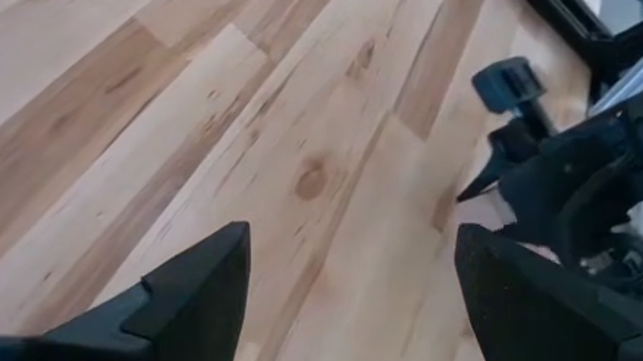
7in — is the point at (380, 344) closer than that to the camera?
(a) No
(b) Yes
a
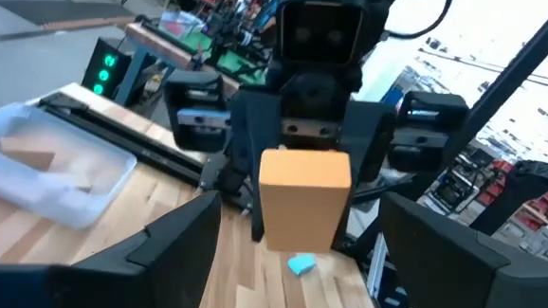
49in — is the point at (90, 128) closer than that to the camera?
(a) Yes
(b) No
a
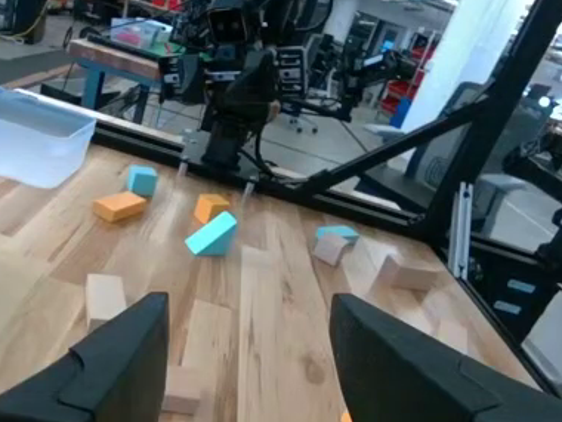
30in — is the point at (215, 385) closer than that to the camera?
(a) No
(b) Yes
b
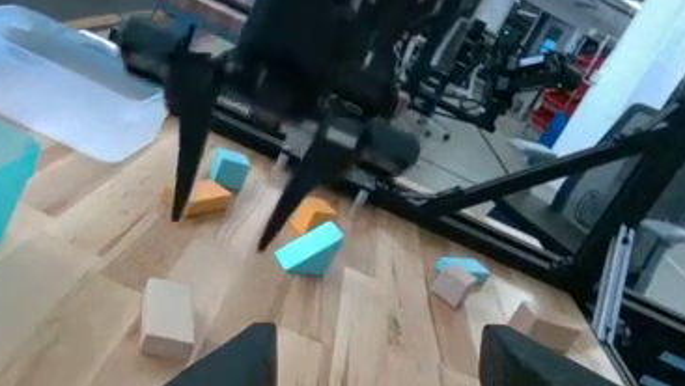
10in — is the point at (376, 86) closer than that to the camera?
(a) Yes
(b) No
b
